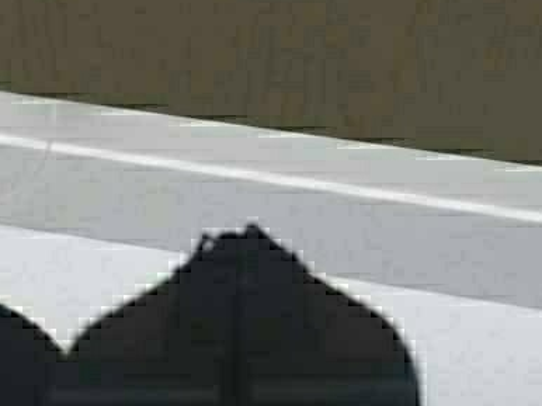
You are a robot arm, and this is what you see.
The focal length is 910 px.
How far does point [354, 156] lie from the point of view of this shot?
a: 71.4 cm
b: 301.9 cm
c: 34.8 cm
d: 146.9 cm
=> a: 71.4 cm
camera to point [350, 225] distance pls
a: 51.7 cm
b: 104.8 cm
c: 73.6 cm
=> c: 73.6 cm
How far does the camera sit from point [188, 49]?
a: 21.5 cm
b: 53.4 cm
c: 33.9 cm
d: 84.1 cm
=> c: 33.9 cm
Along the optical axis, what's the offset from point [70, 38] to point [148, 187]?
a: 144.7 cm
b: 41.5 cm
c: 77.5 cm
=> b: 41.5 cm
Point [361, 236] from point [264, 177], distance?
a: 17.0 cm
b: 9.3 cm
=> b: 9.3 cm
is point [361, 236] closer than 94 cm to the camera
a: Yes
b: No
=> a: Yes
